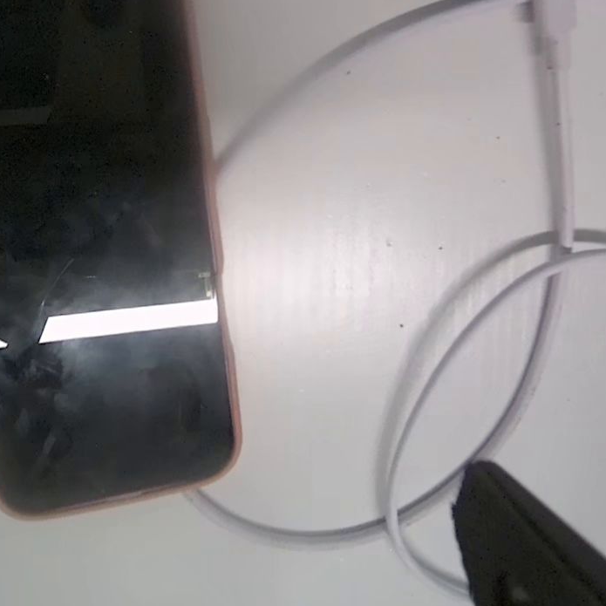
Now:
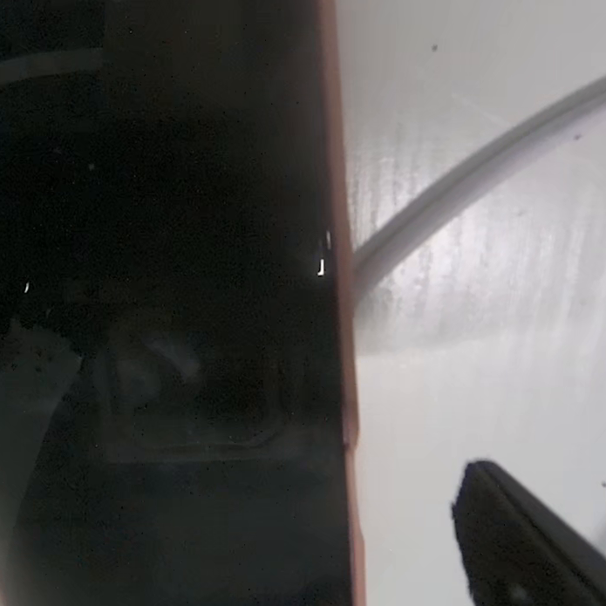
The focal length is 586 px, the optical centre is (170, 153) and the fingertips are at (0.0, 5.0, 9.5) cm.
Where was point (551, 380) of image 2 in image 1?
[359, 242]
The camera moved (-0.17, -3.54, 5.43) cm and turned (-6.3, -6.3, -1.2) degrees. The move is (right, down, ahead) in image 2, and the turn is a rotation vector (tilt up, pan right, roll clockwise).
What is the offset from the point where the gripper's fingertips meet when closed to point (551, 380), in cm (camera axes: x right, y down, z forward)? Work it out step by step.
In image 1: (359, 242)
Lens distortion: small
With the camera's turn undone = (359, 242) rotated by (6.3, 6.3, 1.2) degrees = (429, 184)
Disparity in y = 184 - 380 = -196 px
Pixels from centre = 184 - 153 = 31 px
Depth = (focal length * move down - pixels from centre * move ahead) / disparity = (586 * (-3.54) - 31 * 5.43) / (-196) = (-2074.44 - 168.33) / (-196) = -2242.77 / (-196) = 11.4 cm
Right of the camera ≈ 7.4 cm
Down from the camera ≈ 4.1 cm
From the fingertips = (right, down, depth) - fingertips = (7.4, 4.1, 11.4) - (0.0, 5.0, 9.5) = (7.4, -0.9, 1.9) cm
Between the fingers? no
